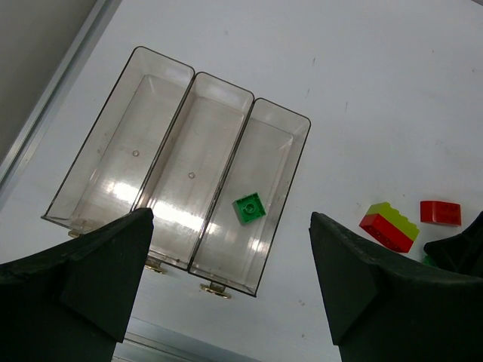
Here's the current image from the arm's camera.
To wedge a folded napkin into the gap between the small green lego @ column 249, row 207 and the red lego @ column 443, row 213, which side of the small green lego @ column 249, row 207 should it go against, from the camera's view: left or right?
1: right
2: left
1
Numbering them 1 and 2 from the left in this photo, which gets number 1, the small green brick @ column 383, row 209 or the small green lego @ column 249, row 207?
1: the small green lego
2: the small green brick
1
